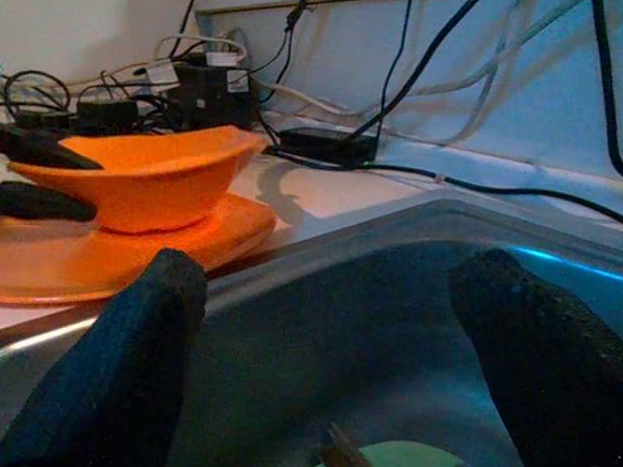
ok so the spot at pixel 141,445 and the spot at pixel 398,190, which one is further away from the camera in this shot the spot at pixel 398,190
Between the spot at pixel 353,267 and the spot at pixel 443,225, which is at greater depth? the spot at pixel 443,225
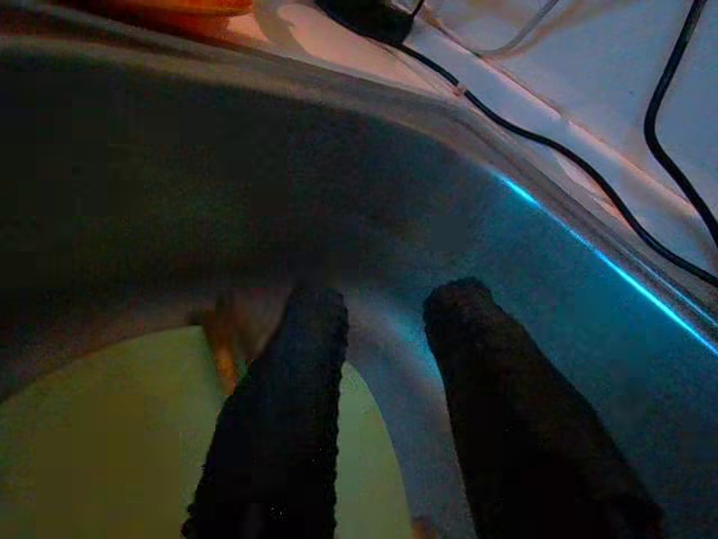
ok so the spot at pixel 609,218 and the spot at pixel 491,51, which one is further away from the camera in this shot the spot at pixel 491,51
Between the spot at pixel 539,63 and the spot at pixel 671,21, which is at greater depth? the spot at pixel 539,63
